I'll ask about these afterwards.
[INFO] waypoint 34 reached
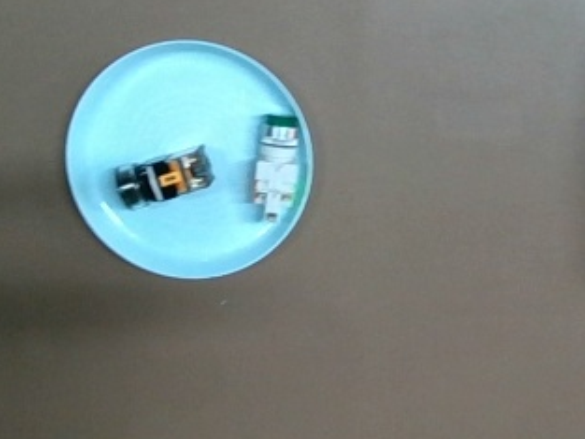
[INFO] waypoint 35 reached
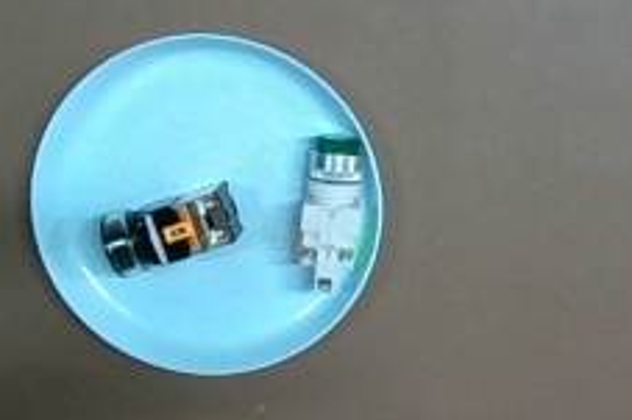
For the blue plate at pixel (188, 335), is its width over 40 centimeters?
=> no
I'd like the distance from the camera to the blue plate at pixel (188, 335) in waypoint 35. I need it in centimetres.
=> 60.1 centimeters
